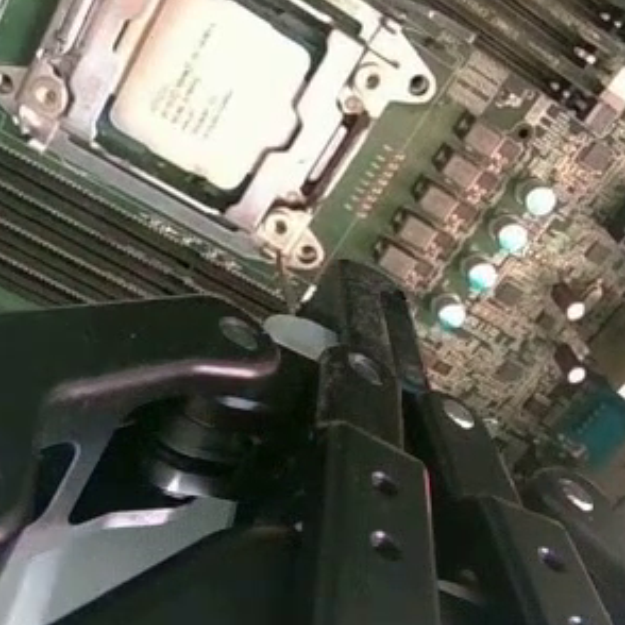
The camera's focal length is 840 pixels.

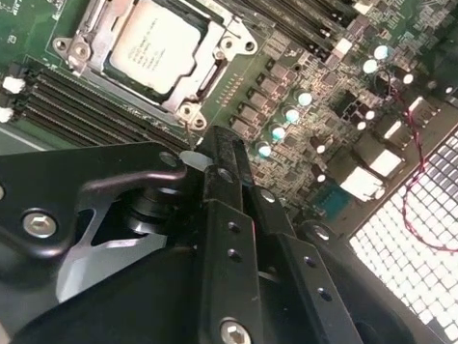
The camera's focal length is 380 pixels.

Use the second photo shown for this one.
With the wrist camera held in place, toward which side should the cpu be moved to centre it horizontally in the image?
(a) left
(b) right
(b) right
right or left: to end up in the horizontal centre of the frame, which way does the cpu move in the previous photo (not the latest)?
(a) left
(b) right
(b) right
